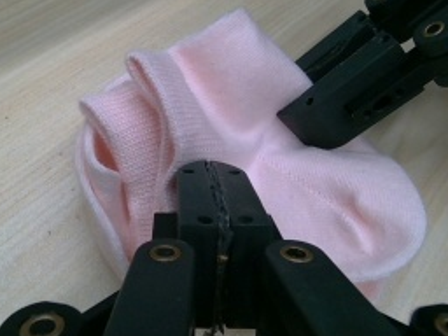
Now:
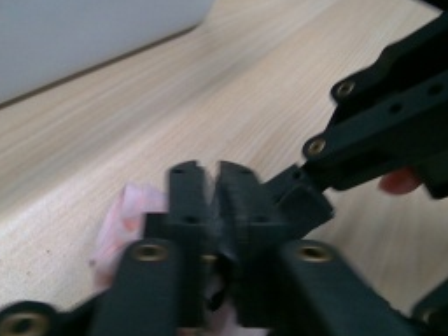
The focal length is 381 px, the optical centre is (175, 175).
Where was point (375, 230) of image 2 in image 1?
hidden
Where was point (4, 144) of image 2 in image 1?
out of view
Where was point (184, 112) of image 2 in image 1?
[163, 0]
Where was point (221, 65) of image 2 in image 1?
out of view
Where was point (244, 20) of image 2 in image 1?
out of view
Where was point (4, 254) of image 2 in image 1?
out of view
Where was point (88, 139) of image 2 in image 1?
[59, 23]
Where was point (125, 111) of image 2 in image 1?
out of view
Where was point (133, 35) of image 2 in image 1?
out of view
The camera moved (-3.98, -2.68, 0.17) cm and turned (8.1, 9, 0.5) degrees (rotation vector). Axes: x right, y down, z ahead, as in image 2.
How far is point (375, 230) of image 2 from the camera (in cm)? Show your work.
In image 1: hidden, so can't triangulate
Depth: about 16.6 cm
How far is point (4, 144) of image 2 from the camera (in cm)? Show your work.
In image 1: out of view, so can't triangulate
Depth: about 14.8 cm
